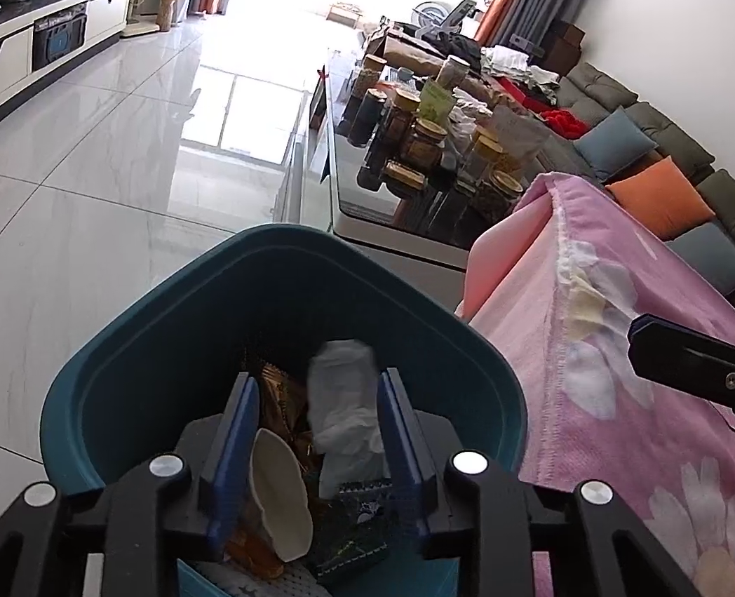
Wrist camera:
* **real distance the white crumpled tissue at (344, 406) to the dark wrapper at (358, 529):** 77 mm
* **measured depth of the teal trash bin at (144, 374):** 171 mm
* **distance from camera to the pink flowered table cloth at (656, 438):** 156 mm
* **the low black table at (383, 213) or the white crumpled tissue at (344, 406) in front:** the white crumpled tissue
* **depth to the dark wrapper at (358, 529):** 228 mm
* **distance from camera to point (686, 306):** 284 mm
* **range to point (531, 24):** 2690 mm
